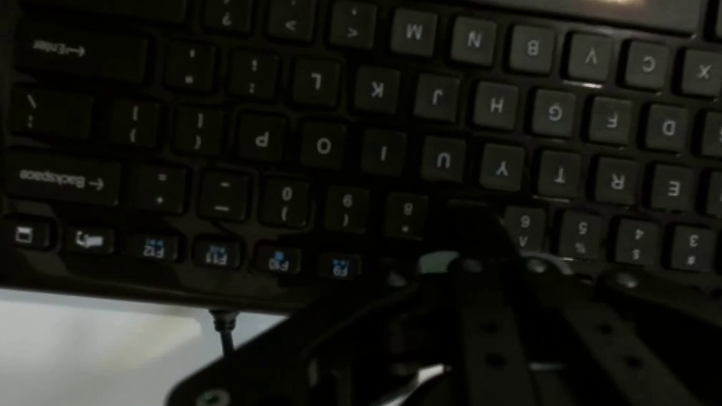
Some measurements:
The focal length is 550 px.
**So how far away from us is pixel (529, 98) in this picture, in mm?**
Approximately 171 mm

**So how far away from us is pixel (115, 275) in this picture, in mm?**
Approximately 171 mm

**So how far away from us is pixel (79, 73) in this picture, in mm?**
Approximately 163 mm

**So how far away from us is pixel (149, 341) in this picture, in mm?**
Approximately 195 mm

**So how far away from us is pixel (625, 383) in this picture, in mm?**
Approximately 83 mm

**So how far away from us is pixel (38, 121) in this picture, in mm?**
Approximately 164 mm

